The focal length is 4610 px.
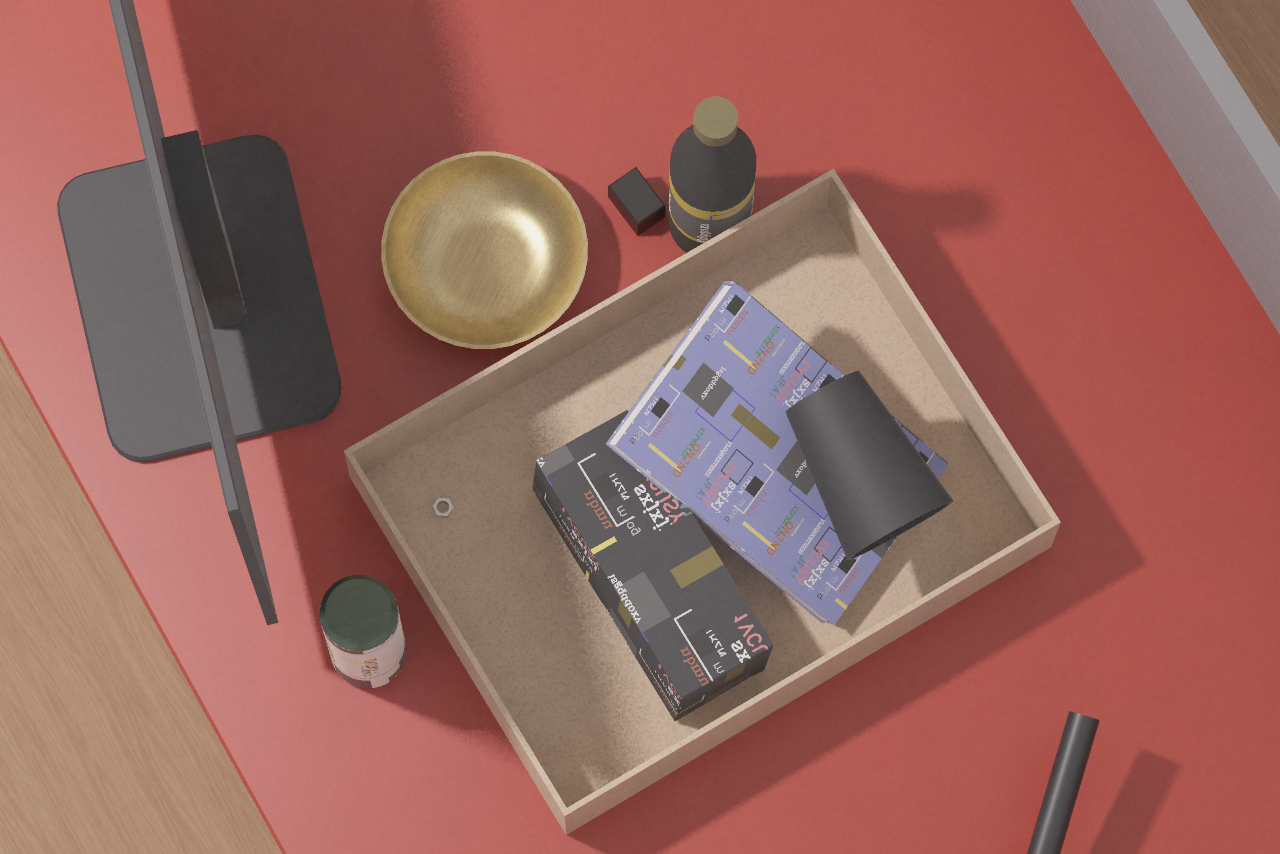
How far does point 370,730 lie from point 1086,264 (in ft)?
2.014

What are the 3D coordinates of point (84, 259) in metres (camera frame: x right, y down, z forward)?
(-0.399, -0.120, 3.309)

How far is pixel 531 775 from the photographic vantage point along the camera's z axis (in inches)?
126.50

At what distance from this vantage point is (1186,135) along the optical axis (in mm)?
3271

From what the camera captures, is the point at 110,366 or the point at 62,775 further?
the point at 62,775

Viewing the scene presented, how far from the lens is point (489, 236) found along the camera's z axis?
332.1cm

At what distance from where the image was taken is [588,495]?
3197 mm

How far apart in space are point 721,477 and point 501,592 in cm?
18.4

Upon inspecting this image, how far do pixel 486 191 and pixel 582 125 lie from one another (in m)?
0.088

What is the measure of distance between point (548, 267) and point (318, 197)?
0.576 feet

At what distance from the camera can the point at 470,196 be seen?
3.322m

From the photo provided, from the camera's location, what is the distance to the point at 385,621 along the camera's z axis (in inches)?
122.63

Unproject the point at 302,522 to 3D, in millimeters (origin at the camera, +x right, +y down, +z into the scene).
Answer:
(-239, 68, 3270)

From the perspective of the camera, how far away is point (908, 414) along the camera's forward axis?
328.9 cm

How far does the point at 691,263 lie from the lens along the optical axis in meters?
3.259

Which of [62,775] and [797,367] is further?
[62,775]

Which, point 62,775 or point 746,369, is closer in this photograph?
point 746,369
